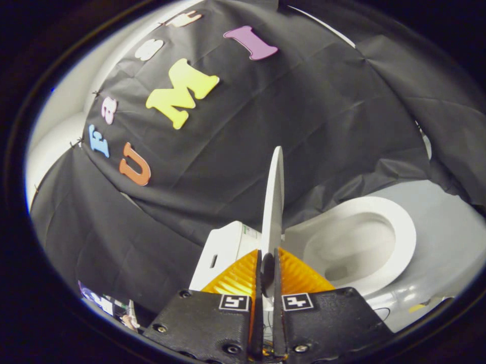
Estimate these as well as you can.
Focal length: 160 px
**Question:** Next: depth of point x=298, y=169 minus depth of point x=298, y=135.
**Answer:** Around 0.130 meters.

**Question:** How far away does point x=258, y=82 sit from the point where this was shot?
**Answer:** Around 0.700 meters.

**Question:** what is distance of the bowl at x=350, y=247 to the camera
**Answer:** Around 0.464 meters.

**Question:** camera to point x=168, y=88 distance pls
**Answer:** Around 0.732 meters.

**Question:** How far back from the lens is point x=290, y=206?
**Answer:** Around 1.180 meters.

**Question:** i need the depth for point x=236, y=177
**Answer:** Around 1.065 meters.

